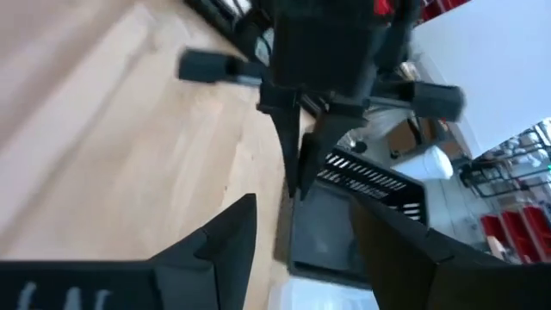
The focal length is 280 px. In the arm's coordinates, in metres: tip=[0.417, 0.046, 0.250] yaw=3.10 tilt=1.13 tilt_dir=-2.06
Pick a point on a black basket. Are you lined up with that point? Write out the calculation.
Black basket: pixel (325, 259)
Going straight down, the gripper lands at: (106, 284)
Error right in the image ~ 0.137 m
Error up in the image ~ 0.019 m
Image right, in the arm's axes = (cos(yaw), sin(yaw)) = (cos(3.10), sin(3.10)) = (-0.999, 0.042)
Image up, in the arm's axes = (-sin(yaw), cos(yaw)) = (-0.042, -0.999)
Move = error right * image right + error up * image up = 0.137 * (-0.999, 0.042) + 0.019 * (-0.042, -0.999) = (-0.138, -0.013) m
Target = tip + move = (0.417, 0.046) + (-0.138, -0.013) = (0.279, 0.033) m
Distance to move = sqrt((-0.138)**2 + (-0.013)**2) = 0.139 m
Lined up (within 0.02 m)? 0.139 >= 0.02, so no
